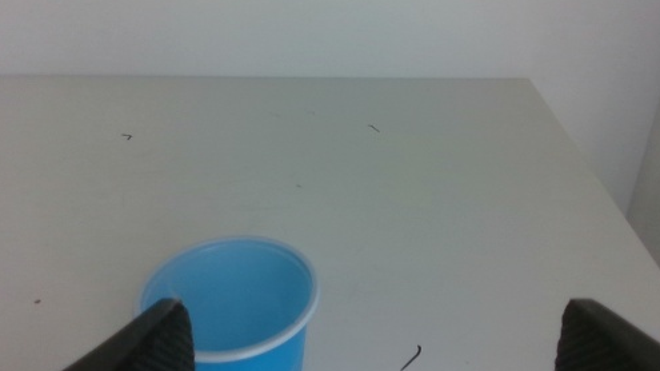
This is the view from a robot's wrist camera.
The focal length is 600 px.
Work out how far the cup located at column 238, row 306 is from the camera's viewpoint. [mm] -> 281 mm
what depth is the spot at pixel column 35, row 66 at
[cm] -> 62.3 cm
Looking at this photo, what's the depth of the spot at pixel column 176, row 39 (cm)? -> 60.7 cm
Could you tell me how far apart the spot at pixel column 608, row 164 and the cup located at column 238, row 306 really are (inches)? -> 21.6 in
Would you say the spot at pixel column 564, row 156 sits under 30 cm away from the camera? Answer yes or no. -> no
